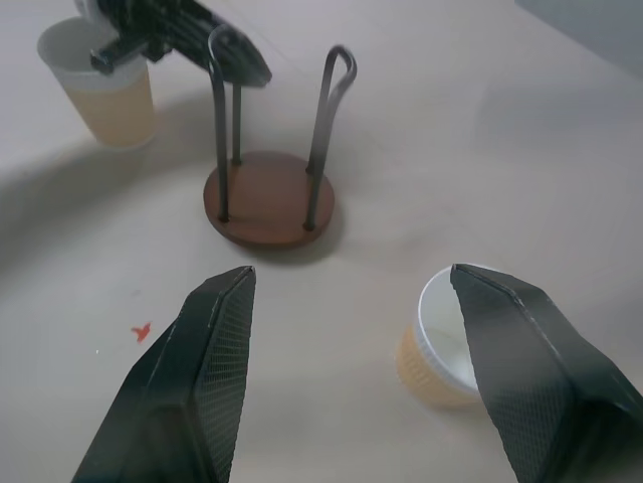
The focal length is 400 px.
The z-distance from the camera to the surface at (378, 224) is 35 centimeters.
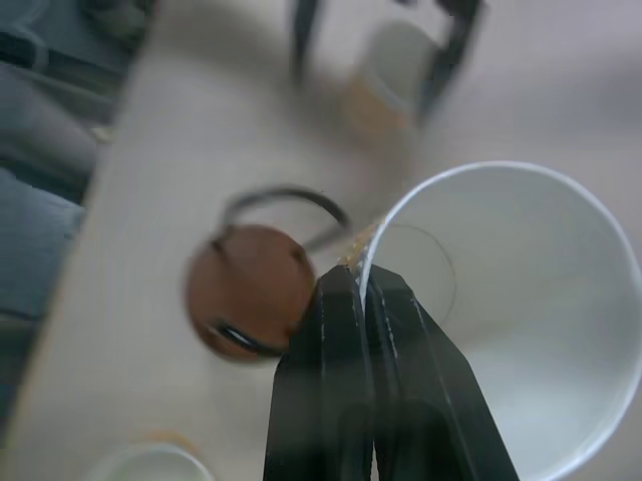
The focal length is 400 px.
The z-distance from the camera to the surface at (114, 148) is 31 centimeters.
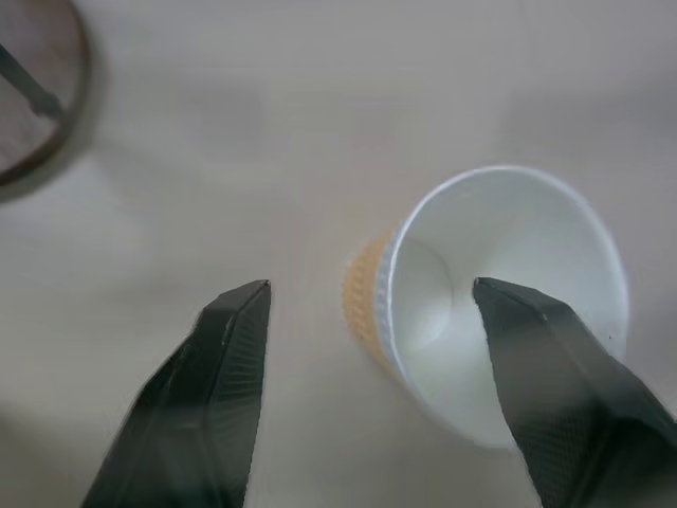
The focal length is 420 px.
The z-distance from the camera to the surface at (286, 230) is 19 centimeters.
